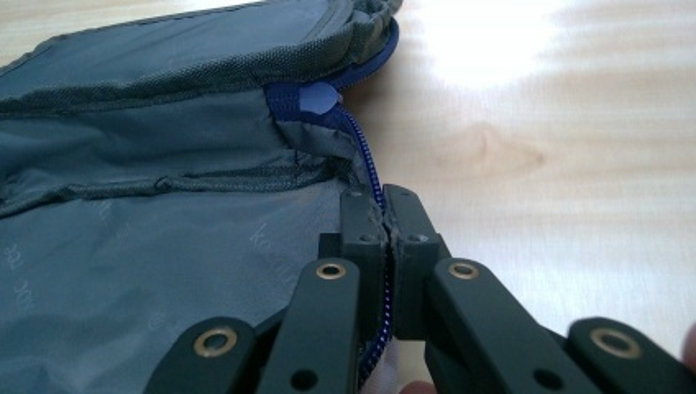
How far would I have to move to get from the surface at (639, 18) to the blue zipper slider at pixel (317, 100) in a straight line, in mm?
142 millimetres.
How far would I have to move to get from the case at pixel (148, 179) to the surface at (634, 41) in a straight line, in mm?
219 millimetres.
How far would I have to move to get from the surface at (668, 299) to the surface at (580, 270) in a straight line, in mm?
23 millimetres.
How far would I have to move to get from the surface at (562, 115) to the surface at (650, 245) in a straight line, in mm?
55 millimetres.
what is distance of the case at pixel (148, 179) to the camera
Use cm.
16.6 centimetres.
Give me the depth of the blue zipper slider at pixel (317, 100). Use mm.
122 millimetres.
